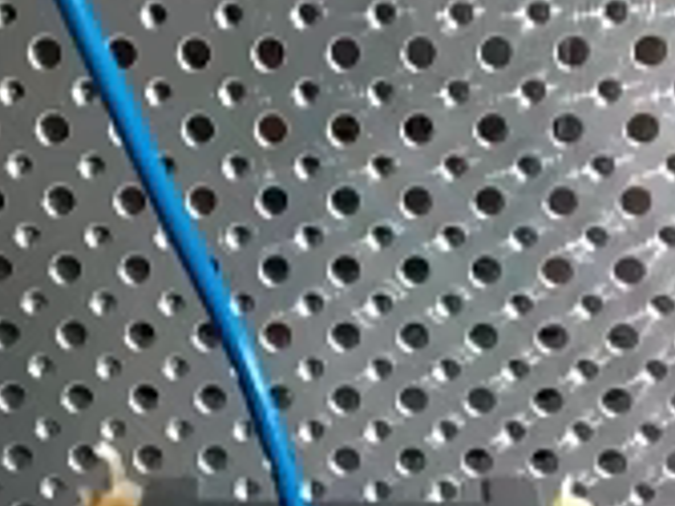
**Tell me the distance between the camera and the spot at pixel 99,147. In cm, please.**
~33.9cm

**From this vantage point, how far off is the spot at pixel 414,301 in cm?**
~35.0cm

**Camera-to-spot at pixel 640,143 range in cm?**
~33.7cm

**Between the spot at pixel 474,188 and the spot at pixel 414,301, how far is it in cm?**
~3.7cm

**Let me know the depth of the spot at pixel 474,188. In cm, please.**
~34.0cm

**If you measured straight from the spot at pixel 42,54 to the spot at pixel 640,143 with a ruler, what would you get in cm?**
~16.5cm

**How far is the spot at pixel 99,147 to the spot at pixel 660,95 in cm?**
~15.3cm

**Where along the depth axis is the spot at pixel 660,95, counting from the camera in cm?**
~33.2cm

